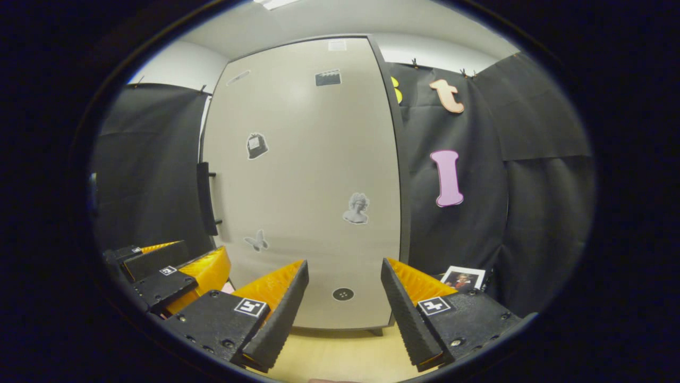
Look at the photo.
Question: Is distance camera to pixel (417, 169) smaller than 50 cm? Reply YES or NO.
Answer: NO

Question: Tell me how far into the scene pixel (283, 239) sits, measured from the camera.
Answer: around 25.8 cm

Question: please estimate depth for pixel (431, 294)
Answer: around 7.8 cm

Question: From the camera, how far is pixel (460, 135)?
Answer: around 73.9 cm

Question: So how far away from us is pixel (419, 313) in this picture?
Answer: around 6.1 cm

